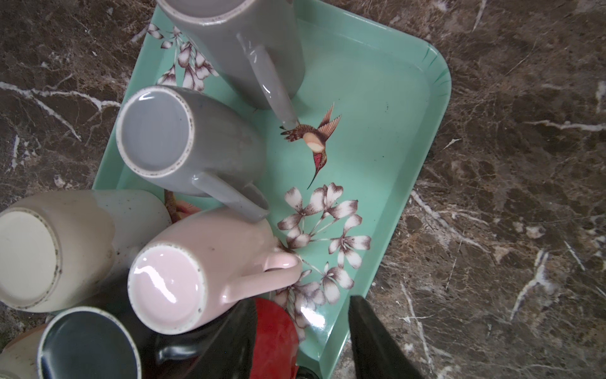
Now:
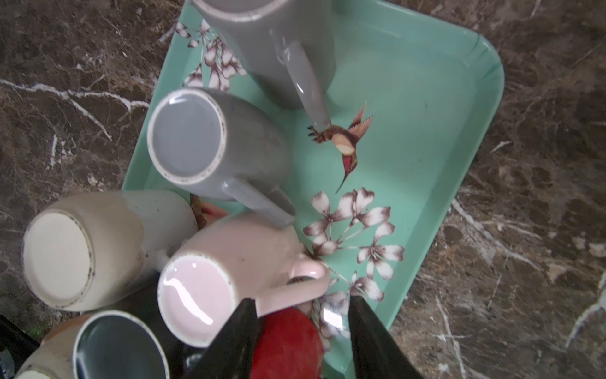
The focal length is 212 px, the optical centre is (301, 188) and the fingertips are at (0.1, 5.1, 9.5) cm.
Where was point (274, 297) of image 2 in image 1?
[245, 284]
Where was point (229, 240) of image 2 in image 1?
[202, 233]
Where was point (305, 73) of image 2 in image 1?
[271, 74]
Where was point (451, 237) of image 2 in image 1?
[413, 226]
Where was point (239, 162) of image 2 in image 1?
[209, 157]
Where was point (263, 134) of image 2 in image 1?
[235, 132]
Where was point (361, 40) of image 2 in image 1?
[329, 46]
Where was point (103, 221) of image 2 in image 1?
[71, 219]
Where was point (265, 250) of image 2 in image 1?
[238, 243]
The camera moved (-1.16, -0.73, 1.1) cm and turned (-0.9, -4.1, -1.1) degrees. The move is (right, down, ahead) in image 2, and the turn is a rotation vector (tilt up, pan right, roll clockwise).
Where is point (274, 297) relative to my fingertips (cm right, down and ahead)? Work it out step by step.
Same point in image 1: (245, 284)
Lens distortion: small
Without the rotation = (245, 284) rotated by (0.9, 4.1, 1.1) degrees = (260, 278)
Parallax in y = 278 - 297 = -19 px
Pixels from centre = 278 - 188 = 90 px
Depth = (focal length · move down - pixels from centre · move ahead) / parallax = (212 · (-0.73) - 90 · 1.1) / (-19) = (-154.76 - 99) / (-19) = -253.76 / (-19) = 13.4 cm
Right of the camera ≈ -1.7 cm
Down from the camera ≈ 6.4 cm
Offset = (right, down, depth) - fingertips = (-1.7, 6.4, 13.4) - (0.1, 5.1, 9.5) = (-1.8, 1.3, 3.9) cm
Between the fingers? no
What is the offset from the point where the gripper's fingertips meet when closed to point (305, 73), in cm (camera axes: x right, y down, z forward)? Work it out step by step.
Same point in image 1: (271, 74)
Lens distortion: small
Without the rotation = (271, 74) rotated by (0.9, 4.1, 1.1) degrees = (288, 70)
Parallax in x = 288 - 305 = -17 px
Pixels from centre = 288 - 301 = -13 px
Depth = (focal length · move right - pixels from centre · move ahead) / parallax = (212 · (-1.16) - (-13) · 1.1) / (-17) = (-245.92 - (-14.3)) / (-17) = -231.62 / (-17) = 13.6 cm
Right of the camera ≈ 0.3 cm
Down from the camera ≈ -6.9 cm
Offset = (right, down, depth) - fingertips = (0.3, -6.9, 13.6) - (0.1, 5.1, 9.5) = (0.2, -12.0, 4.1) cm
Between the fingers? no
